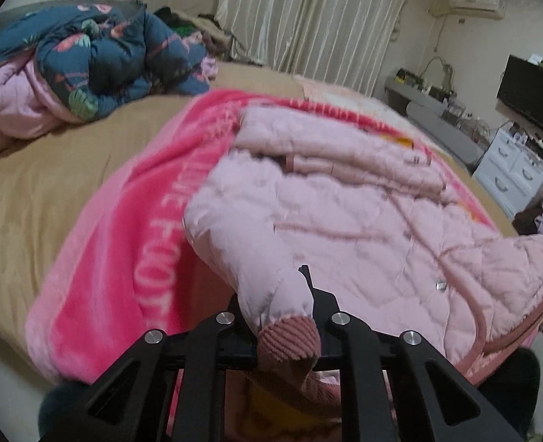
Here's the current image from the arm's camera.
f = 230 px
Prompt: The surface at (316, 111) from the surface at (216, 24), distance? (Unit: inches) Roughly is fine.
Response: The distance is about 89 inches.

Prompt: The surface at (434, 92) from the surface at (162, 155), distance? (Unit: inches) Roughly is fine.
Response: The distance is about 112 inches.

Prompt: The surface at (106, 156) from the surface at (383, 291), distance? (Unit: inches) Roughly is fine.
Response: The distance is about 20 inches.

Prompt: whether the surface at (316, 111) is farther from the viewer than the surface at (216, 24)
Yes or no?
Response: no

Prompt: Is the surface at (206, 315) less than 5 inches away from where the picture was taken? Yes or no?
Response: no

